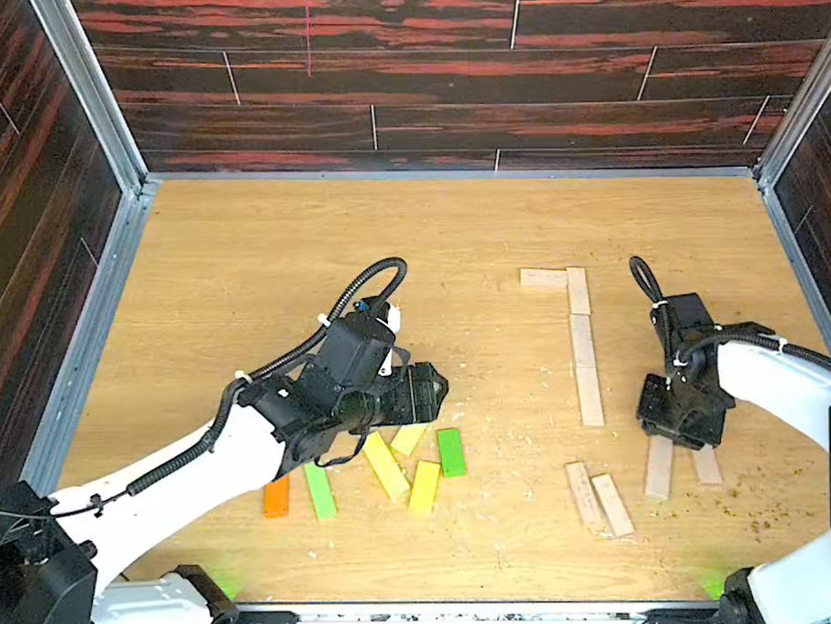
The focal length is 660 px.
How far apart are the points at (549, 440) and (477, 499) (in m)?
0.13
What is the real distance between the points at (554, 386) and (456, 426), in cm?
15.5
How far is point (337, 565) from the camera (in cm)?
81.0
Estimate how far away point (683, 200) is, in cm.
118.1
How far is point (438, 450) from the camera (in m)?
0.89
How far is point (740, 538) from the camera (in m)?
0.83
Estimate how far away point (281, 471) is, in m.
0.59
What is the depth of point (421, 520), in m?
0.84
